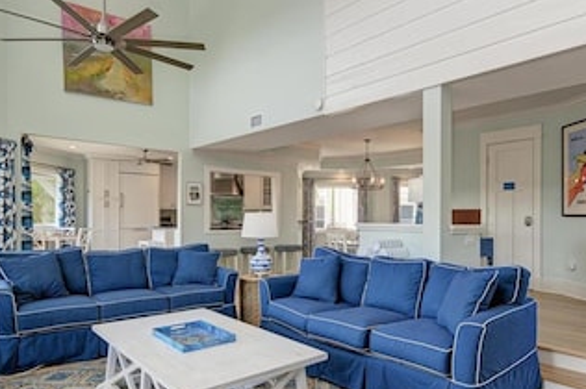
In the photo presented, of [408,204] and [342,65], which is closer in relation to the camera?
[342,65]

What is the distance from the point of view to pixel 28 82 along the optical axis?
5456 mm

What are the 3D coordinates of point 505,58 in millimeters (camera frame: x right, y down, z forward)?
(1526, -963, 3186)

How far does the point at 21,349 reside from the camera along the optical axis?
351 cm

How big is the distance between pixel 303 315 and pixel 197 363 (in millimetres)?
1284

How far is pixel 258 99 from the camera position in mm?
5450

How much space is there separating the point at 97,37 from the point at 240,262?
4.21 metres

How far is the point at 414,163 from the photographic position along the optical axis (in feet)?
26.7

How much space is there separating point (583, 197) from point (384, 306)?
10.0ft

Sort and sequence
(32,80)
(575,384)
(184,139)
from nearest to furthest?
(575,384)
(32,80)
(184,139)

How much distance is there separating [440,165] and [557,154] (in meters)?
2.58

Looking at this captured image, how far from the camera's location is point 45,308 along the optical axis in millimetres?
3676

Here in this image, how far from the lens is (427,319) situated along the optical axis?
124 inches

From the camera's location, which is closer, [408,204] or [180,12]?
[180,12]

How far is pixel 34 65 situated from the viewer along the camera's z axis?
550cm

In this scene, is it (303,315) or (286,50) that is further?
(286,50)

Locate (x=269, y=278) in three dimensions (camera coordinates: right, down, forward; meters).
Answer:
(-0.20, 0.79, 4.09)

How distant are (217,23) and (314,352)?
5.02 meters

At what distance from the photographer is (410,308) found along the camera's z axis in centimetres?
329

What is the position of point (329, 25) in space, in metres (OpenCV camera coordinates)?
(0.38, -1.72, 4.64)

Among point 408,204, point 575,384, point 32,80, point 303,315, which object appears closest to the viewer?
point 575,384

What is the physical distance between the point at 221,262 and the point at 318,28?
3.78 meters

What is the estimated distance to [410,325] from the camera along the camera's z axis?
296 cm
